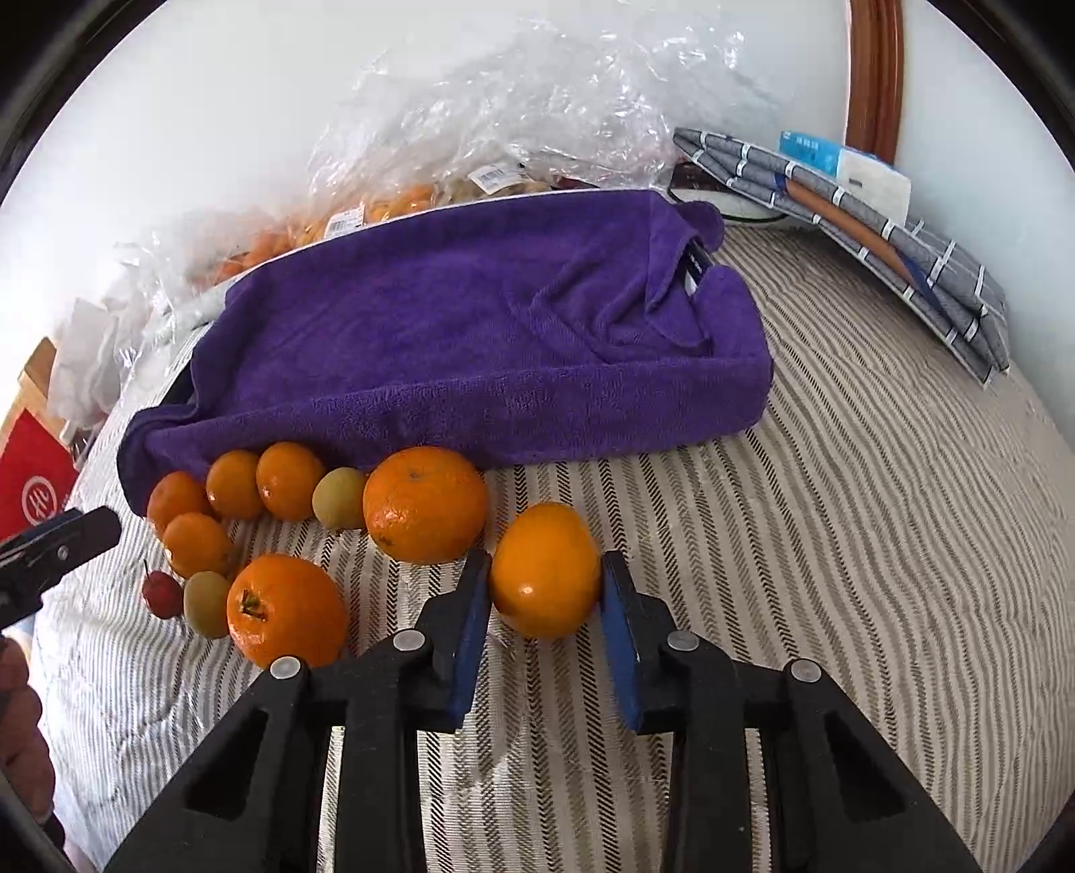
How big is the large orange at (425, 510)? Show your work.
Physical size: about 3.8 cm
Edge pixels: (425, 446), (425, 565)
Size in pixels = 565 - 446 = 119 px
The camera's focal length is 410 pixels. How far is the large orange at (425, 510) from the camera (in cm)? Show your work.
Distance from the camera = focal length * physical size / size in pixels = 410 * 3.8 / 119 = 13.1 cm
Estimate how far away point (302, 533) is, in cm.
15.3
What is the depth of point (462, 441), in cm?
14.8
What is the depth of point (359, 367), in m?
0.206
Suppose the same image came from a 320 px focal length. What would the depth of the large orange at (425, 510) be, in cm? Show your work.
Distance from the camera = focal length * physical size / size in pixels = 320 * 3.8 / 119 = 10.2 cm
